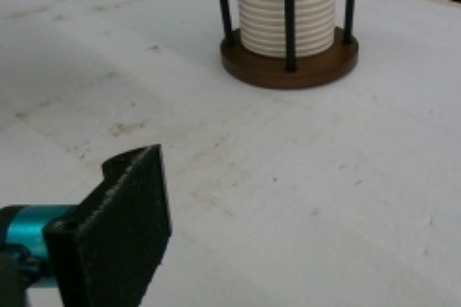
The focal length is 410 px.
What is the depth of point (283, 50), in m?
0.293
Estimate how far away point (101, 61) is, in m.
0.322
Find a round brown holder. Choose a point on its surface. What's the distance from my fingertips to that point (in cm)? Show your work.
Where the fingertips would meet: at (320, 214), depth ≈ 11.2 cm
Round brown holder: at (257, 69), depth ≈ 28.7 cm
Forward = object depth - fingertip depth = 28.7 - 11.2 = 17.5 cm
Right of the fingertips ≈ -3.0 cm
Down from the fingertips ≈ -9.1 cm
Distance = √(forward² + right² + down²) = √(17.5² + (-3.0)² + (-9.1)²) = 20.0 cm
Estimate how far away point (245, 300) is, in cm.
16.6
